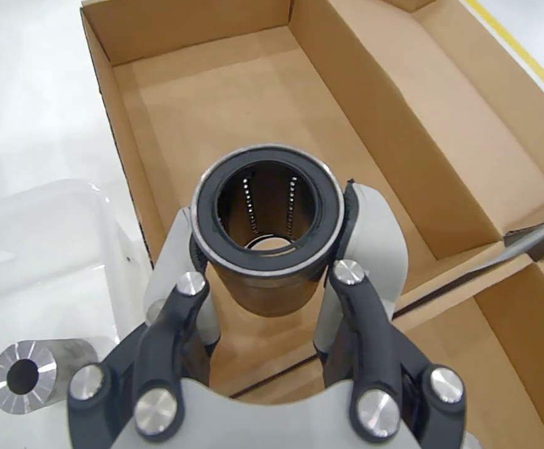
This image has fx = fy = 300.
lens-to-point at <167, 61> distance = 0.30 m
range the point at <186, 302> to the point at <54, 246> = 0.16 m
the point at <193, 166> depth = 0.26 m
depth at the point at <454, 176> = 0.20 m
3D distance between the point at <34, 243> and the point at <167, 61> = 0.22 m
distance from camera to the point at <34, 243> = 0.18 m
